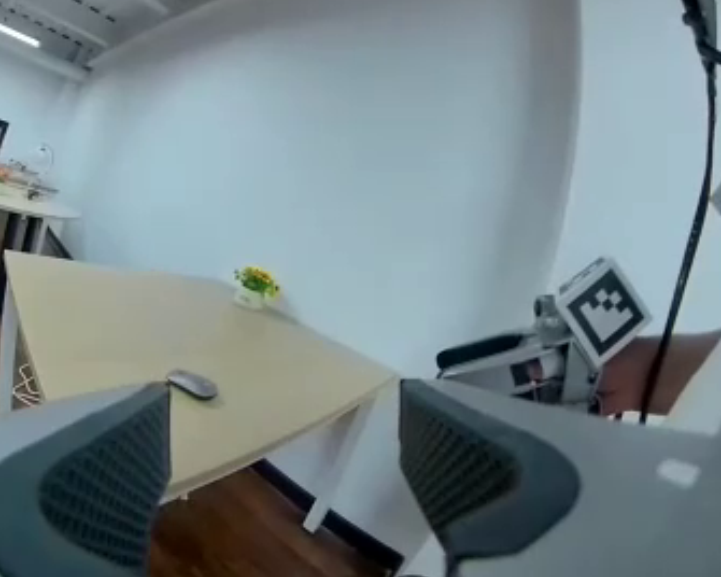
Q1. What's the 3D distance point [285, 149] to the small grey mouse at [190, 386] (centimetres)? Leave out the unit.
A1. 126.6

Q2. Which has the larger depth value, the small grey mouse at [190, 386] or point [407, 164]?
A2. point [407, 164]

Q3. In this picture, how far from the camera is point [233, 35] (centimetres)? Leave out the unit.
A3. 173.8

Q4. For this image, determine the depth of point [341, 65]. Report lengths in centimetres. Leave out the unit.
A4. 135.5

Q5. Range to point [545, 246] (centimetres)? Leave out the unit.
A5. 101.0

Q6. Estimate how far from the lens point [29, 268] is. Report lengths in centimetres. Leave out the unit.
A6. 68.3

